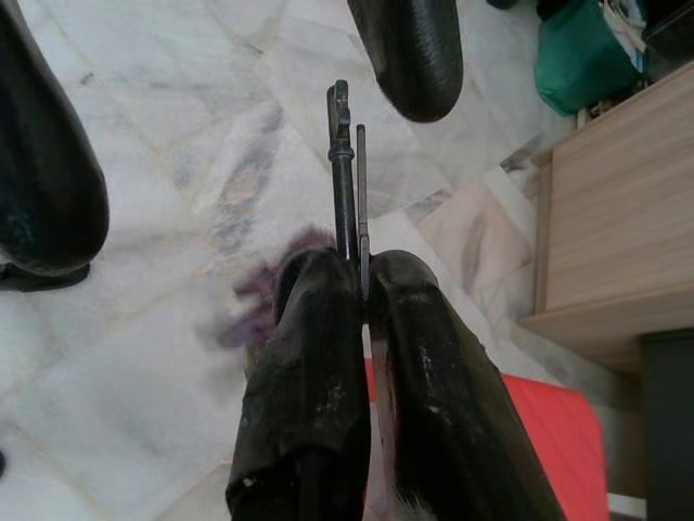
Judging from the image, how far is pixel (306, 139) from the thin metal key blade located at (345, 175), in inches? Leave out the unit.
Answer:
37.0
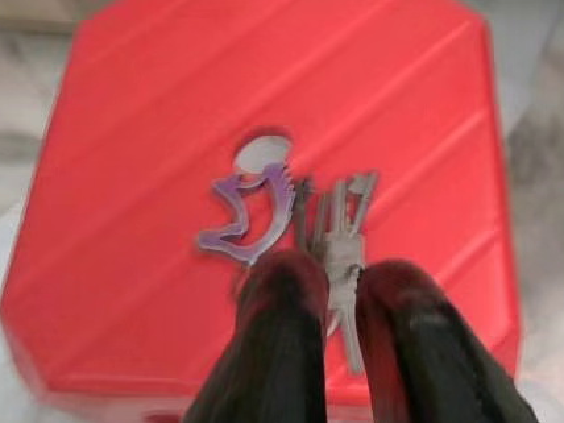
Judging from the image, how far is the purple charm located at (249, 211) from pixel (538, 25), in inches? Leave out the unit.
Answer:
31.0
